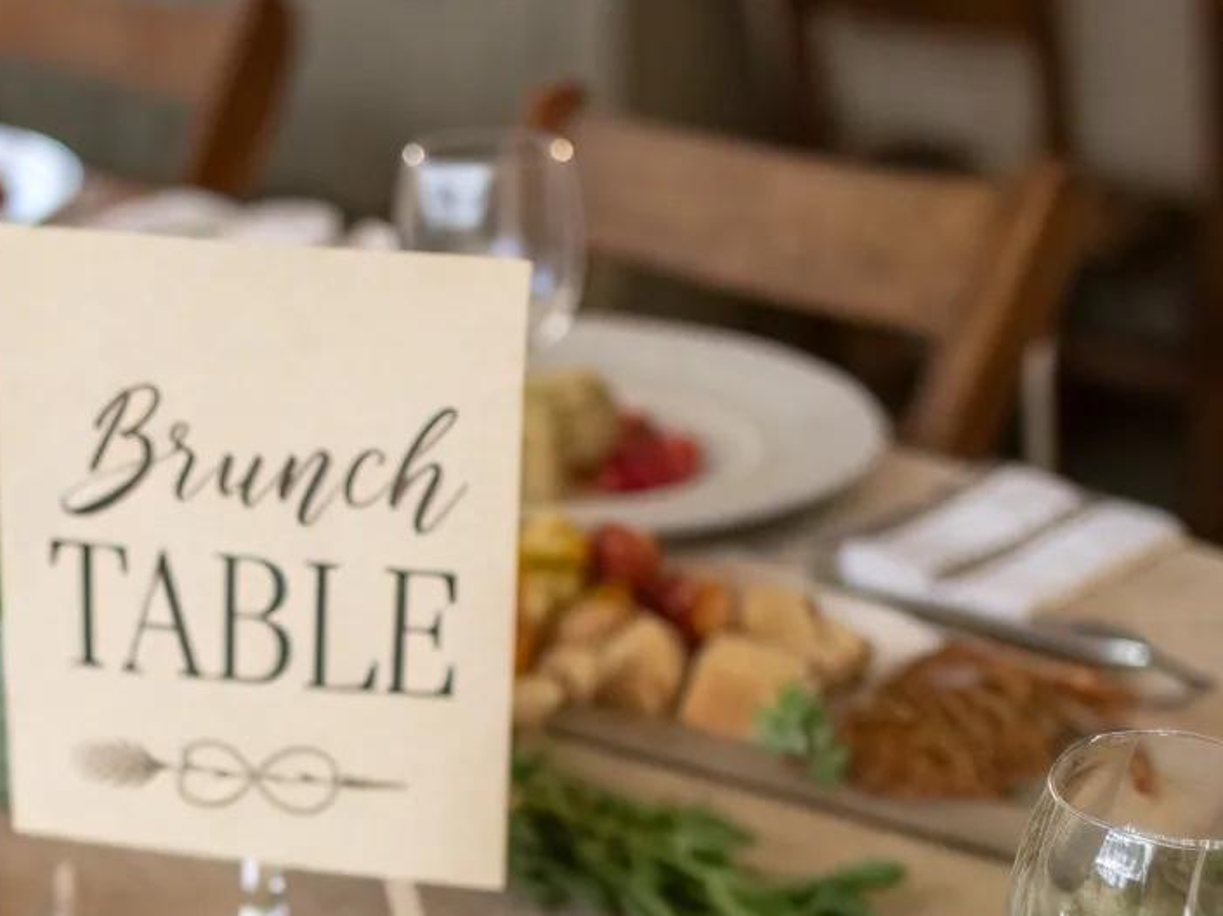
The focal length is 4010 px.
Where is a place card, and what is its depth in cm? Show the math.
Pixel: (257, 547)
Edge pixels: (183, 238), (337, 873)
Size in pixels = sqrt((337 - 183)^2 + (873 - 238)^2) = 653 px
True size ≈ 18.6 cm
Distance = focal length * true size / size in pixels = 4010 * 18.6 / 653 = 114.2 cm
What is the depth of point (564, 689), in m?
1.376
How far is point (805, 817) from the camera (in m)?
1.329
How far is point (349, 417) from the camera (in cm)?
111.9
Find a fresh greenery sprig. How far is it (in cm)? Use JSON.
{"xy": [745, 904], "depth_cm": 121.8}
